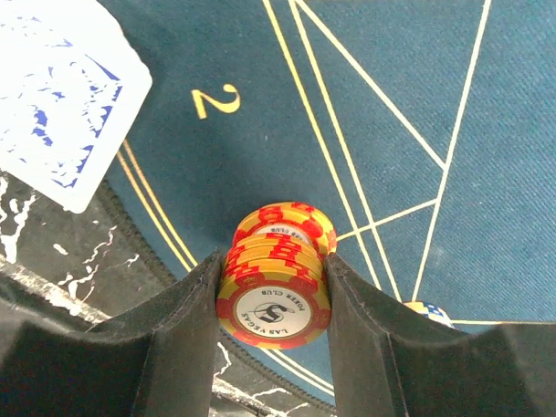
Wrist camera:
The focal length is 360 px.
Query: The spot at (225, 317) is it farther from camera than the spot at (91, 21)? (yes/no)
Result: Yes
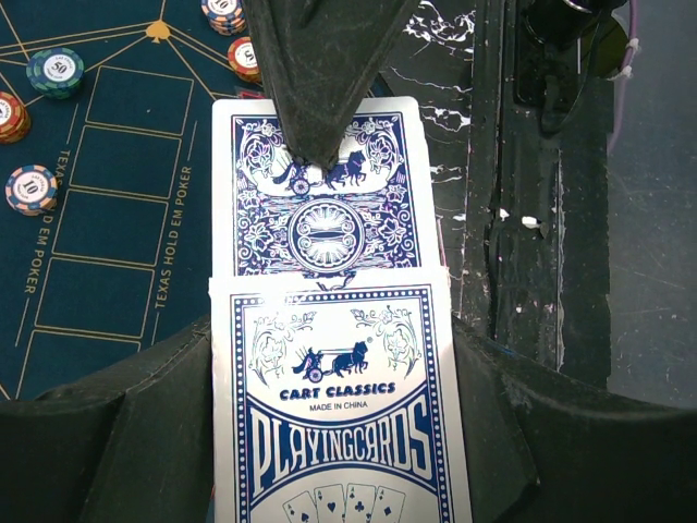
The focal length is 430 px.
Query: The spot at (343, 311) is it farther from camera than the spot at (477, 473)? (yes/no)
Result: Yes
